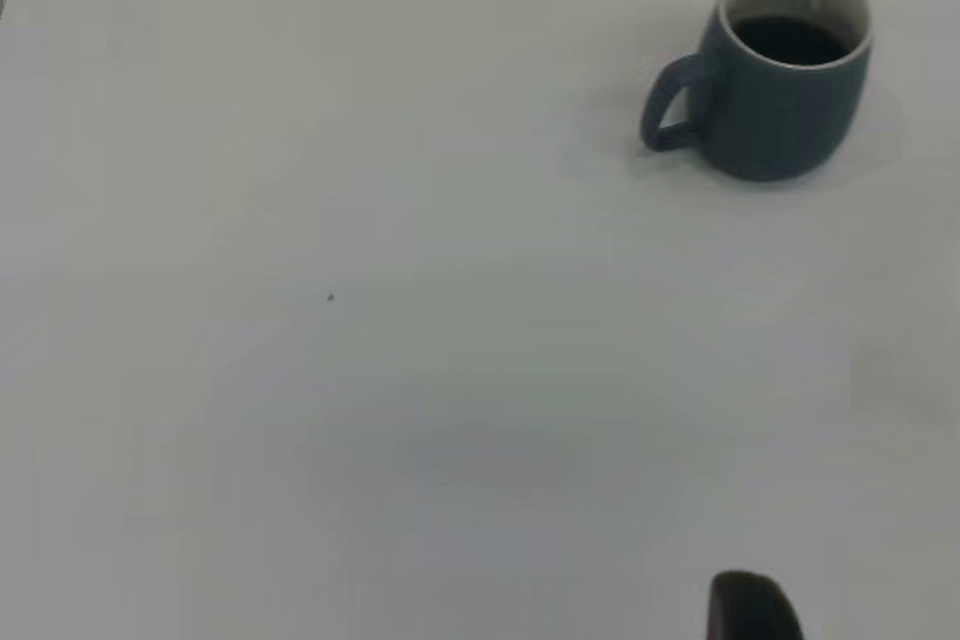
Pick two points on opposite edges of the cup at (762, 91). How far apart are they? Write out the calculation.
Real size ≈ 11.4 cm
Edge pixels: (650, 91), (863, 91)
Size in the image = 863 - 650 = 213 px
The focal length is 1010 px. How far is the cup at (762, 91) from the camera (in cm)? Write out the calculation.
Depth = focal length × real size / size in the image = 1010 × 11.4 / 213 = 54.1 cm
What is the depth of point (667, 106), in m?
0.548
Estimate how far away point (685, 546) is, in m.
0.496
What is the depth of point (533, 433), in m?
0.520
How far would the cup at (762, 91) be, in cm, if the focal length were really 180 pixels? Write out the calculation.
Depth = focal length × real size / size in the image = 180 × 11.4 / 213 = 9.6 cm
